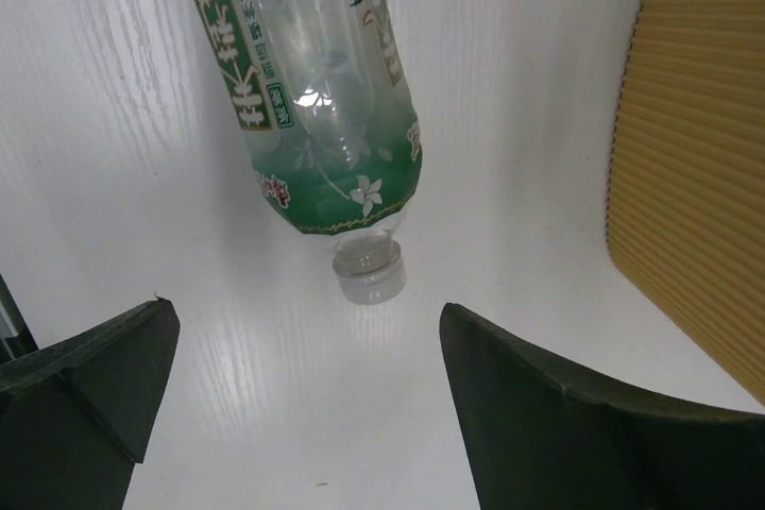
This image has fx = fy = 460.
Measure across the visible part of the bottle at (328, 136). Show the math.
Physical size ≈ 6.0 cm
Endpoints: (251, 164), (412, 108)
Size in the image = sqrt((412 - 251)^2 + (164 - 108)^2) = 170 px
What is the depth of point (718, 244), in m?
0.17
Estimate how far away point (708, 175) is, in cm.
17.2
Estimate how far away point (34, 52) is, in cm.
18.6
